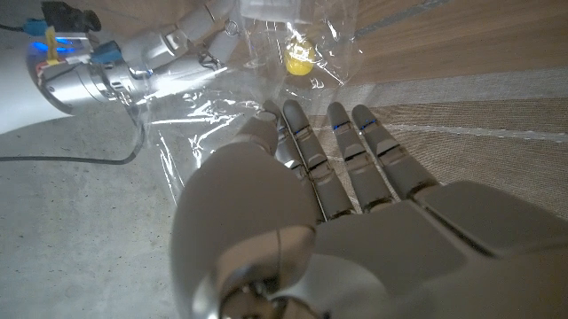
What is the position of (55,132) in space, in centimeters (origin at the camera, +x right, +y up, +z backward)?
(-66.6, 9.8, -57.1)

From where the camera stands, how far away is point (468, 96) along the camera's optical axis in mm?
378

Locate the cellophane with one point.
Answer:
[209,106]

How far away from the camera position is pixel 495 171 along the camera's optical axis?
33.5cm

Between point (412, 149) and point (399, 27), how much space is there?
0.27 metres

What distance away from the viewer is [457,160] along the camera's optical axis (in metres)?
0.38

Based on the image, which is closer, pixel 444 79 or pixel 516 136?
pixel 516 136

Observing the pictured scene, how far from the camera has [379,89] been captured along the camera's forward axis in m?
0.56

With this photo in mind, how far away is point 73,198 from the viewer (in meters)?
0.62

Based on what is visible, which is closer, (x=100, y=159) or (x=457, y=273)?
(x=457, y=273)

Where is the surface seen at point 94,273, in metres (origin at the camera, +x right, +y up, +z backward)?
(-0.676, -0.341, -0.699)

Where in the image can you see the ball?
[299, 60]

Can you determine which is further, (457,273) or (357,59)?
(357,59)

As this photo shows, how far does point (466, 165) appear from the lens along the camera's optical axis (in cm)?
37.0

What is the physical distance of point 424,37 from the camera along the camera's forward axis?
0.28 meters

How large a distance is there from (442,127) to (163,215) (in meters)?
0.91

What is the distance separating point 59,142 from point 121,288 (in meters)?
0.52

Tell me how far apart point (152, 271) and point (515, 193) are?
1076mm

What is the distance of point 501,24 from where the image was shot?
8.64 inches
